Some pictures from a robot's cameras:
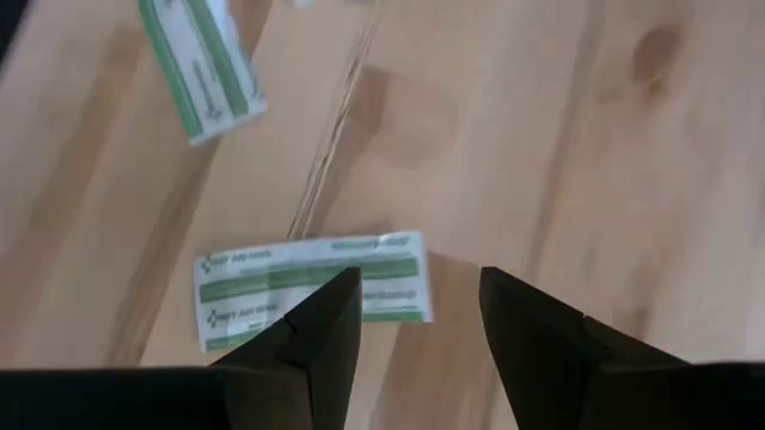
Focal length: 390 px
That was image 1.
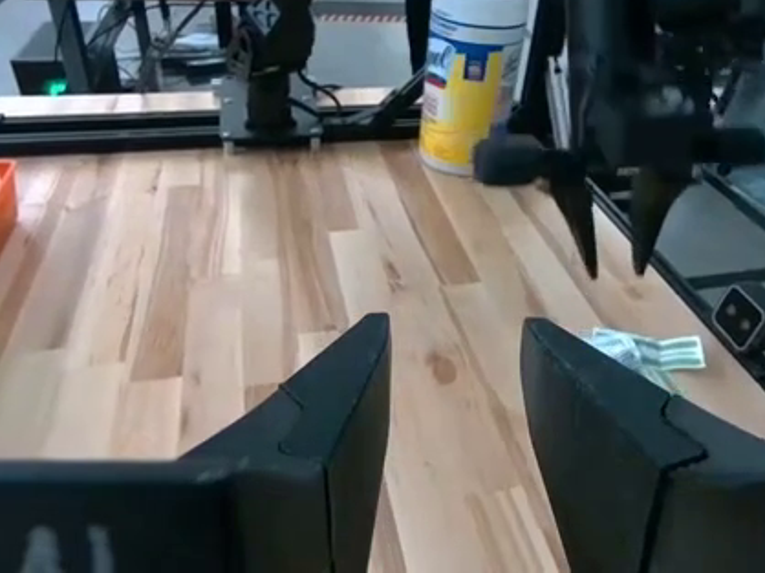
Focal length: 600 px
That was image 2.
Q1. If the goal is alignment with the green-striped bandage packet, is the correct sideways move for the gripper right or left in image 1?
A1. left

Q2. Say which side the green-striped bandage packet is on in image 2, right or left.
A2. right

